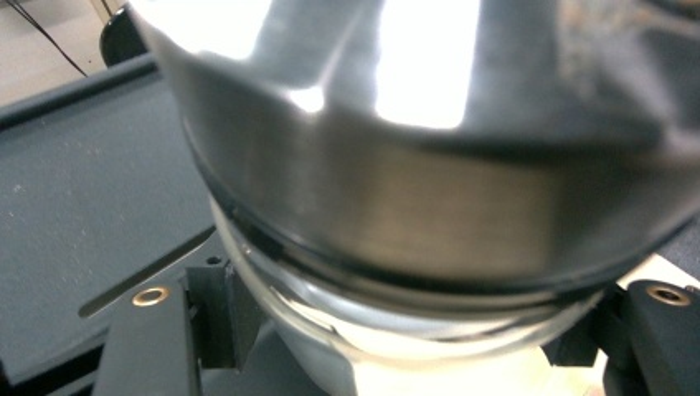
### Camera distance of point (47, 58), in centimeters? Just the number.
129.1

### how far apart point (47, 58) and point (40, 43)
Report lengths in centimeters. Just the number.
5.5

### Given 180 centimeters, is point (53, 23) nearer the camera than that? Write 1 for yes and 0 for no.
1

